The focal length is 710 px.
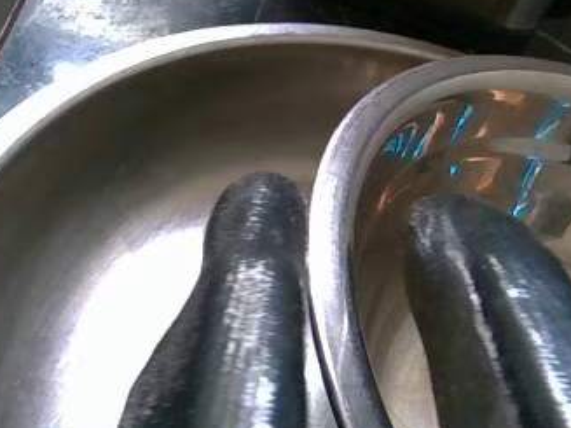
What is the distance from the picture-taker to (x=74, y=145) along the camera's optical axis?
13.1 centimetres

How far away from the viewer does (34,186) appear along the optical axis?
0.401 ft

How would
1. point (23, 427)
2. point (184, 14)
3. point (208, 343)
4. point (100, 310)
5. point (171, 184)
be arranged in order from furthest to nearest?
point (184, 14) > point (171, 184) > point (100, 310) > point (23, 427) > point (208, 343)

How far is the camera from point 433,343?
79 mm

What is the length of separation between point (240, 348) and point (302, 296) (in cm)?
2.3

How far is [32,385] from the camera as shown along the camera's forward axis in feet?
0.37

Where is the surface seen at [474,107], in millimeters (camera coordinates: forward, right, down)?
(142, 38, -22)

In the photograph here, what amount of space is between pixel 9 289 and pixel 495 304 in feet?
0.27

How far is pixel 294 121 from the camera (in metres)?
0.18

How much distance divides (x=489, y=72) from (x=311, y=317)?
79mm

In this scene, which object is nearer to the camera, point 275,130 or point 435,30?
point 275,130

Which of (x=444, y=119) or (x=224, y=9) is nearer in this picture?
(x=444, y=119)

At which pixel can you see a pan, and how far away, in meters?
(48,308), 0.123 meters

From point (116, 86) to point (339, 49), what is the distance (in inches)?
2.59

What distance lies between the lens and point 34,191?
4.82 inches

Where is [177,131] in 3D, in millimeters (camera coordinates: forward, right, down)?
(157, -25, -19)

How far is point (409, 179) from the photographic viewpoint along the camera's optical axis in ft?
0.46

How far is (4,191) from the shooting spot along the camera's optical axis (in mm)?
115
